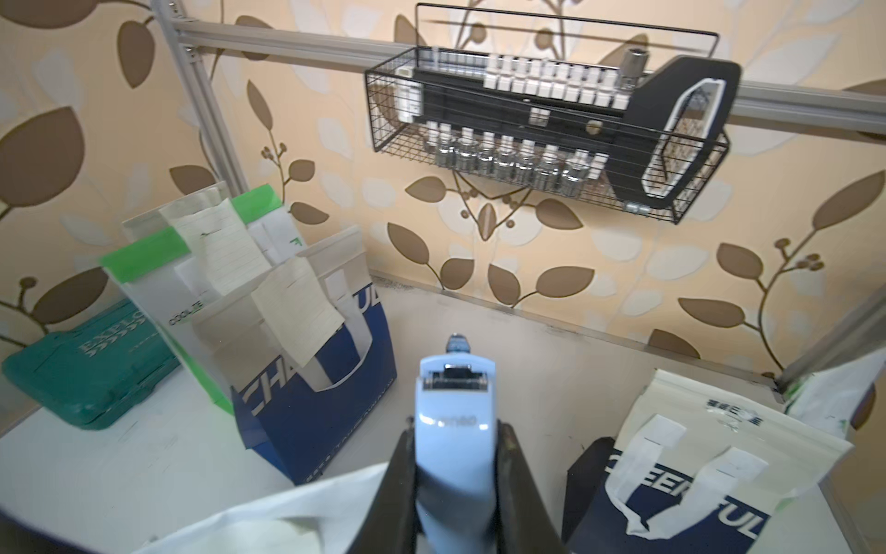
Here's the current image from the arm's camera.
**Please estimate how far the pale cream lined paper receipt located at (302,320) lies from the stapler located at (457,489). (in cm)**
Straight line: 31.2 centimetres.

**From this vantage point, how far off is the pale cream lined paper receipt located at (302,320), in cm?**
It's roughly 34.9 centimetres from the lens.

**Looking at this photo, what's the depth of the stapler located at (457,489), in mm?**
I'd say 85 millimetres.

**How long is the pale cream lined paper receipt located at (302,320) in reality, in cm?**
close to 10.0 centimetres

